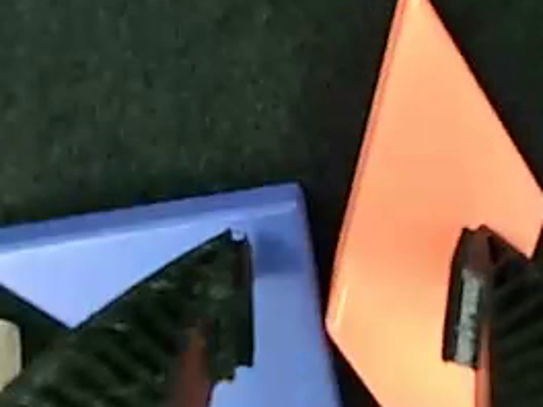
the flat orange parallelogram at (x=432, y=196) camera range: 12.5 centimetres.
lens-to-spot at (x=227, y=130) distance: 13.2 centimetres.
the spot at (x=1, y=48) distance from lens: 13.0 centimetres.
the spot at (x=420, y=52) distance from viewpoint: 11.8 centimetres.
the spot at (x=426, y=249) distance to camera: 12.8 centimetres.
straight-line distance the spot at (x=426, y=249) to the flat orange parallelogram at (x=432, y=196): 0.8 centimetres.
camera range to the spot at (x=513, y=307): 11.0 centimetres.
